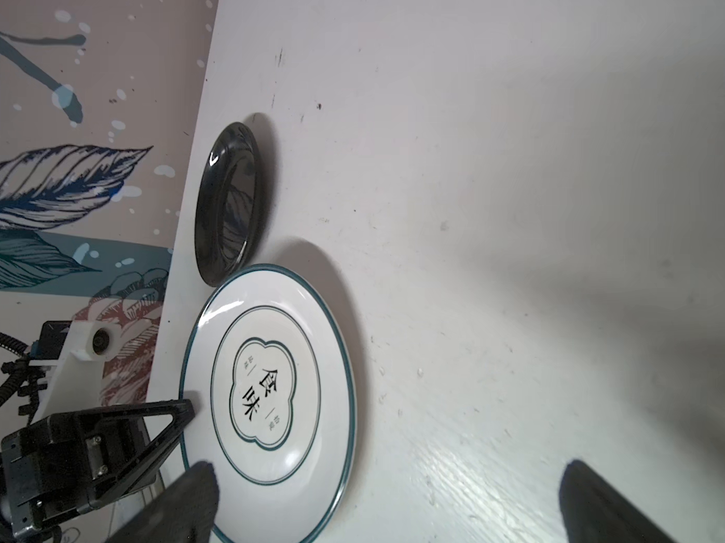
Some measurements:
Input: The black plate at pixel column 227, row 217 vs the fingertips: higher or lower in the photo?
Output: higher
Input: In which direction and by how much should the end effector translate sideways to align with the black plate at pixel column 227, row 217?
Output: left by 0.158 m
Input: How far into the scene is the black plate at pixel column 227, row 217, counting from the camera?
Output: approx. 0.347 m
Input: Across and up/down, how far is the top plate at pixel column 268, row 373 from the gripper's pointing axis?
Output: left by 0.087 m, then down by 0.088 m
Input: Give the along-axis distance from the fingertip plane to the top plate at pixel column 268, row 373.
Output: approx. 0.141 m
